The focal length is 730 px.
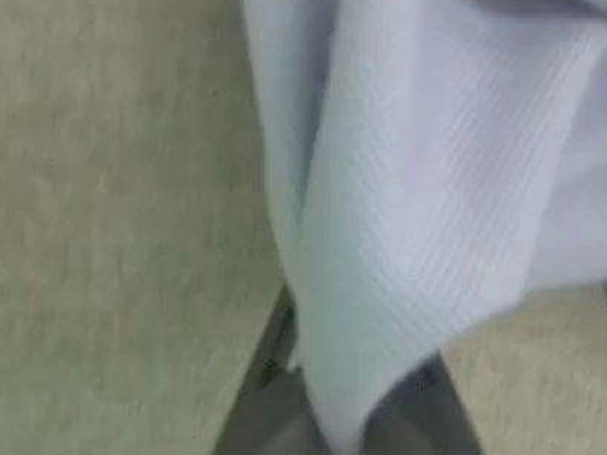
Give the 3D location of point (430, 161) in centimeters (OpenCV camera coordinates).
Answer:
(1.6, -0.8, 8.8)

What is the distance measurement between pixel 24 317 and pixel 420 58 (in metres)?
0.080

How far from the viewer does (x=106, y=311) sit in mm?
127

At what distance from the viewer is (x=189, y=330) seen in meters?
0.132

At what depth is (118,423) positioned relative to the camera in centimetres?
13.1

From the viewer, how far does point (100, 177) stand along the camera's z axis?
12.4 cm

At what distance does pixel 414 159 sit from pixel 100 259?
0.209ft

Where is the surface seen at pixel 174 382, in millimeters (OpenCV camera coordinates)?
(-24, 28, 133)

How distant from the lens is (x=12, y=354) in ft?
0.405

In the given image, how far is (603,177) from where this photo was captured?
5.43 inches

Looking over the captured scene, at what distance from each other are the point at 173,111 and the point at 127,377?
1.92 inches

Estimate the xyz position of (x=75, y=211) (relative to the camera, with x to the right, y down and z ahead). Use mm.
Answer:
(-39, -3, 124)

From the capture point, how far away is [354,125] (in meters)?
0.087

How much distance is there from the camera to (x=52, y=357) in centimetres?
12.6

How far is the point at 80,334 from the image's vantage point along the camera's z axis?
12.6cm
